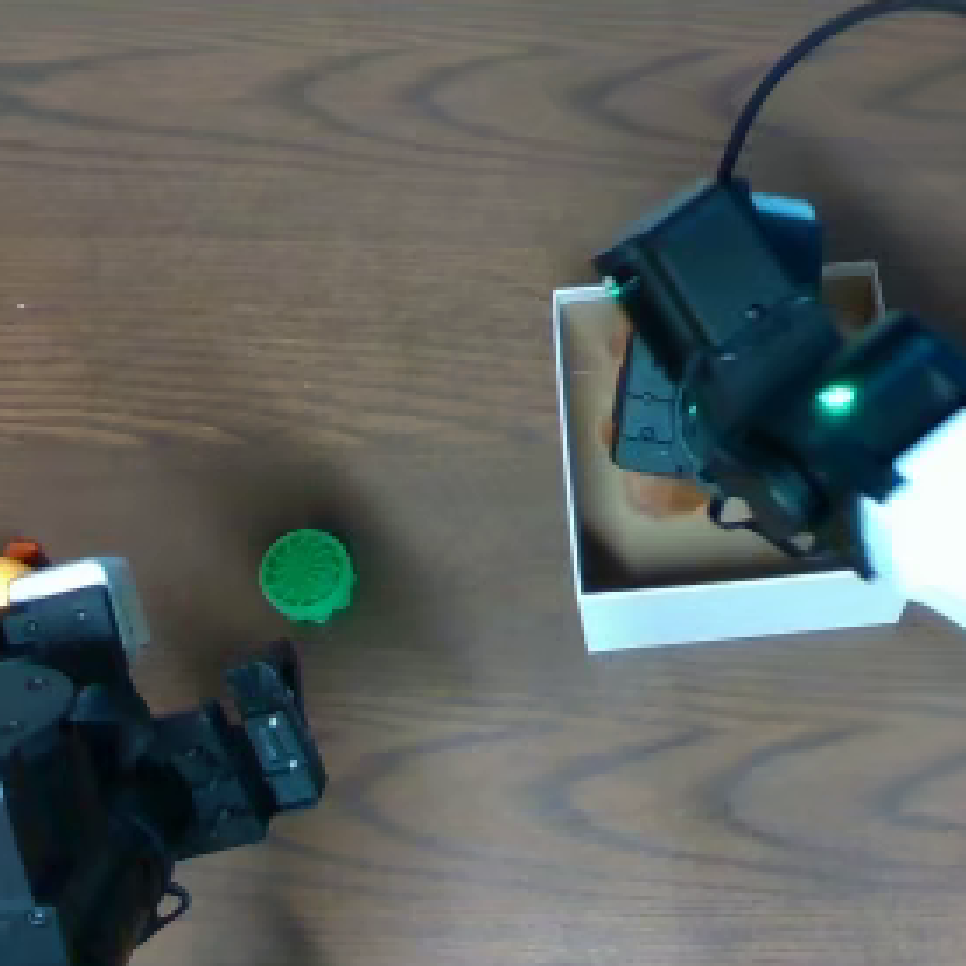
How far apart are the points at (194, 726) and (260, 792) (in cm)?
4.3
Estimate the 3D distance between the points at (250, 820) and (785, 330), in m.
0.286
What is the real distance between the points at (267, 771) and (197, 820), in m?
0.033
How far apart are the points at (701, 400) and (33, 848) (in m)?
0.314
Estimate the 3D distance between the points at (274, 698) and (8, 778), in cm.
16.1
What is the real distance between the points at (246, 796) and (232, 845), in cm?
2.6
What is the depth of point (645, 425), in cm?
71.4
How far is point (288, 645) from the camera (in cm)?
69.8
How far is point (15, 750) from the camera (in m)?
0.495
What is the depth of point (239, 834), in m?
0.640
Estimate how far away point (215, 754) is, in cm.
62.2
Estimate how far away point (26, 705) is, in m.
0.516
